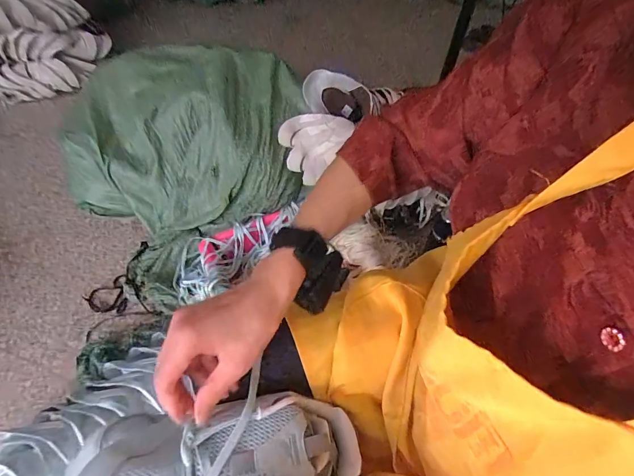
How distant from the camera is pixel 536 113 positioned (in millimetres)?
239

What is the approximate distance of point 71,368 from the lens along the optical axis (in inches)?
30.53

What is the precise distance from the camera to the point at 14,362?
774mm

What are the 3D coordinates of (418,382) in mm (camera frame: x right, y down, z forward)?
(103, 146, 353)

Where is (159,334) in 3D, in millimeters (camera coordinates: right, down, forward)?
(-338, 207, 750)

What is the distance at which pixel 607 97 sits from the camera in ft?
0.698

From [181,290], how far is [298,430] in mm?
614

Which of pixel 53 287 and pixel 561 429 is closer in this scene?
pixel 561 429

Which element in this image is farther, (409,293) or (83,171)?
(83,171)

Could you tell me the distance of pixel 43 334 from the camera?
81.3 centimetres

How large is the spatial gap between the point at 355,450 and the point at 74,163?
3.195 feet

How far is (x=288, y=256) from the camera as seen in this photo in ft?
1.073

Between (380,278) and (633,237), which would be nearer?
(633,237)

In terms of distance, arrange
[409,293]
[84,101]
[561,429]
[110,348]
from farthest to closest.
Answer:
[84,101] > [110,348] > [409,293] > [561,429]

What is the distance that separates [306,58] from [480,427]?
1091mm

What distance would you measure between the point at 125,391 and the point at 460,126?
0.678 m

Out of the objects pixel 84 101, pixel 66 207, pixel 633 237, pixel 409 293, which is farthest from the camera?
pixel 66 207

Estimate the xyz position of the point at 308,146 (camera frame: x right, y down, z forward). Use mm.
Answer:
(-20, -217, 830)

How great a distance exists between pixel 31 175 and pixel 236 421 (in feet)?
4.003

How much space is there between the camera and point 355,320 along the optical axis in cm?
38.9

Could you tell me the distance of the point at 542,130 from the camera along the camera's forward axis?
24.0 cm

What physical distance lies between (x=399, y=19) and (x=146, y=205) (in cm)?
86.7

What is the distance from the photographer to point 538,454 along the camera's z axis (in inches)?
8.06
